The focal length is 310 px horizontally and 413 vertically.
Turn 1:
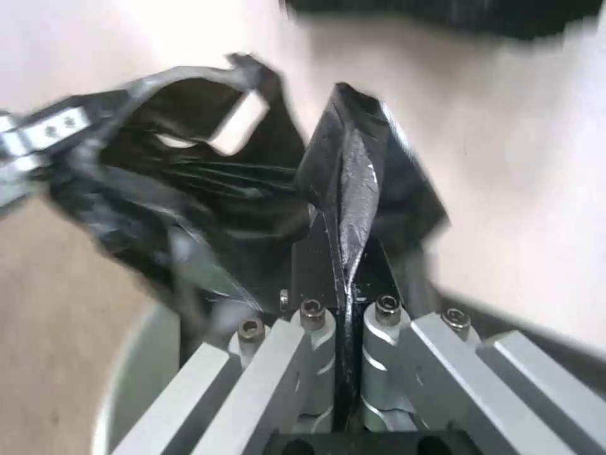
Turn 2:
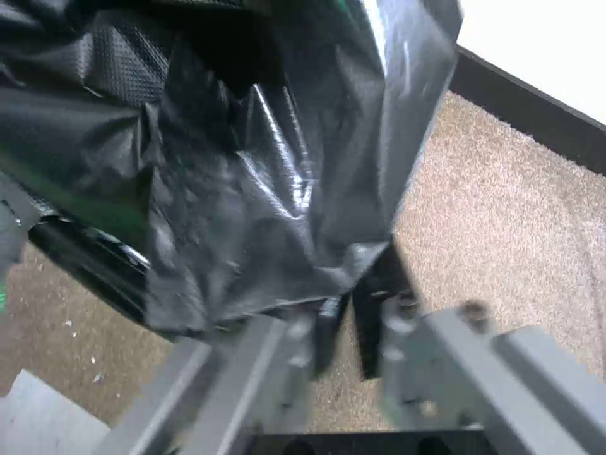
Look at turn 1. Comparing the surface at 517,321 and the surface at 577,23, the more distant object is the surface at 517,321.
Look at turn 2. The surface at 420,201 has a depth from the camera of 396 mm.
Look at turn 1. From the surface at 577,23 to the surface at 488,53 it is 83 mm.
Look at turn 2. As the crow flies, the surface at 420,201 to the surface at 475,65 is 177 mm.
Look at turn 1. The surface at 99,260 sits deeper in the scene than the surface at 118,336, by 109 mm.
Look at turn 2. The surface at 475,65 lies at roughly 429 mm from the camera.
